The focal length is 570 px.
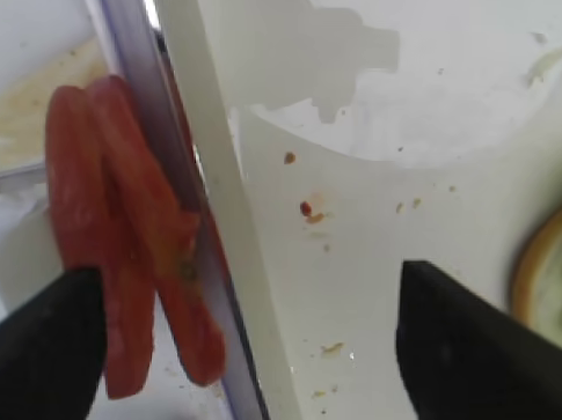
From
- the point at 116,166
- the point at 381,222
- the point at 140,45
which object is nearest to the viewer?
the point at 116,166

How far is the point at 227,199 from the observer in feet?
0.62

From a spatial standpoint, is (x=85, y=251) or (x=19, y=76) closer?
(x=85, y=251)

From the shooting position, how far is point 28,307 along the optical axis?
95 millimetres

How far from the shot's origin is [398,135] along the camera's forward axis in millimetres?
185

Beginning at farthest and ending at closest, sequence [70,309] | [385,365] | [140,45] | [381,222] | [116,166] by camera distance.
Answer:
1. [385,365]
2. [381,222]
3. [140,45]
4. [116,166]
5. [70,309]

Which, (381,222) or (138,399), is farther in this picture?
(138,399)

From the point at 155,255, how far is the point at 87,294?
42mm

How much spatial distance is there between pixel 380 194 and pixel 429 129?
0.03m

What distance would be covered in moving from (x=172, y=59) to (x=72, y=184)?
0.171ft

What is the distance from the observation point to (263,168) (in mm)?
188

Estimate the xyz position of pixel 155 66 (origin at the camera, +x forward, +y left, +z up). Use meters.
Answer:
(0.171, 0.039, 0.044)

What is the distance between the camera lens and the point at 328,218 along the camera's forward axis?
0.648 feet

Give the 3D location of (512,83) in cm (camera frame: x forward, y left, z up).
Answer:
(17.9, -7.1, 3.9)

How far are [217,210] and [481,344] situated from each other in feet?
0.38

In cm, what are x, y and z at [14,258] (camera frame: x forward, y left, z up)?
(13.6, 6.5, -1.2)

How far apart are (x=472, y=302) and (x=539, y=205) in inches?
4.47

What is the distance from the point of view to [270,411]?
0.773 feet

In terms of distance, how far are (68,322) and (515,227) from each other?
0.514 feet

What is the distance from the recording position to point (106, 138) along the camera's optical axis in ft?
0.47

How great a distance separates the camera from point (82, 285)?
10.5 cm

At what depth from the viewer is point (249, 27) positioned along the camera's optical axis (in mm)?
166

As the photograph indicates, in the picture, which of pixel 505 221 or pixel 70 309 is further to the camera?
pixel 505 221
